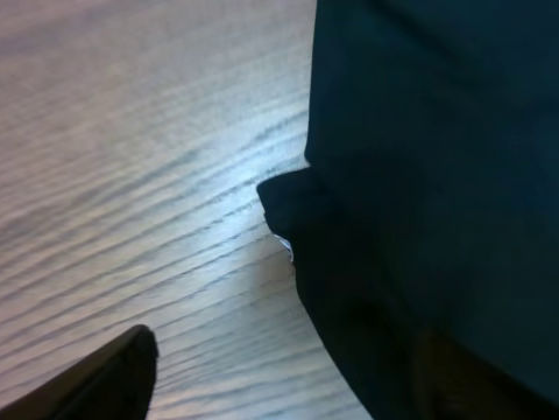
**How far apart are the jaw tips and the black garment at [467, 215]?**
14.3 centimeters

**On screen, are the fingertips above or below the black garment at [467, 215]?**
below

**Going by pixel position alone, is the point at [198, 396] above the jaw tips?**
no

